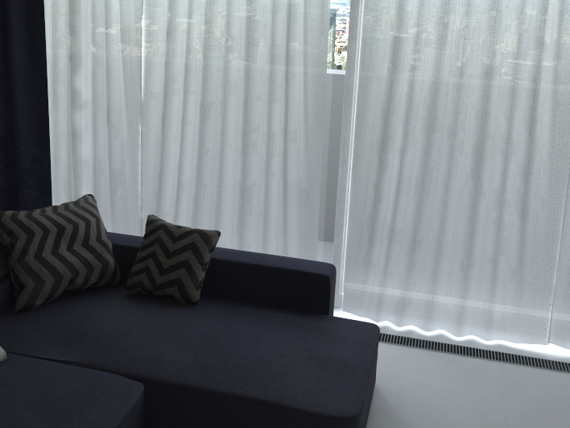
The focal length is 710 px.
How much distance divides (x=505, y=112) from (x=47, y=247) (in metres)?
2.40

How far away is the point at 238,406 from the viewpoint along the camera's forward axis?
112 inches

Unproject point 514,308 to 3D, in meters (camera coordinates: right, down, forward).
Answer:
(1.23, 0.50, 3.97)

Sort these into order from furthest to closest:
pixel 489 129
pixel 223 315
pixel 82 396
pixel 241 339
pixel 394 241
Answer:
pixel 394 241 → pixel 489 129 → pixel 223 315 → pixel 241 339 → pixel 82 396

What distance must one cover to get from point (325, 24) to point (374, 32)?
0.92ft

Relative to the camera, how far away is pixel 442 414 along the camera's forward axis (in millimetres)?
3355

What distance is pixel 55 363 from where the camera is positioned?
2.97 metres

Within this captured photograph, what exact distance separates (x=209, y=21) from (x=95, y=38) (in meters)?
0.74

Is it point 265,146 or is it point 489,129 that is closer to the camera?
point 489,129

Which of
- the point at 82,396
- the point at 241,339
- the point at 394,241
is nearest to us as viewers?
the point at 82,396

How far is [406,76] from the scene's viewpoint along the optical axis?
3.78 m

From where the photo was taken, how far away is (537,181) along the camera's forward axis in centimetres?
378

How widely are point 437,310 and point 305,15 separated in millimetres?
1793

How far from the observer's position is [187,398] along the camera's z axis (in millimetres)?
2895

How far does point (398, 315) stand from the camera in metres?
4.13

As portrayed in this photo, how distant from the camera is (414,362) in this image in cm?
380

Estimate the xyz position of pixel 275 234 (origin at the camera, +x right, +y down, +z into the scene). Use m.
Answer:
(-0.06, 0.12, 4.26)

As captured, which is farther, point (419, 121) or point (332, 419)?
point (419, 121)

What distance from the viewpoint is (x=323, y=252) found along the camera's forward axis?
14.1 feet

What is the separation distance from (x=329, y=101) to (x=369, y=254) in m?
0.89

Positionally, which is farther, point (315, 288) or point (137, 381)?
point (315, 288)

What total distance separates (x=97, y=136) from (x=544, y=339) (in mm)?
2819

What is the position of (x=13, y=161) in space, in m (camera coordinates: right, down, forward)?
(-1.75, -0.33, 4.49)
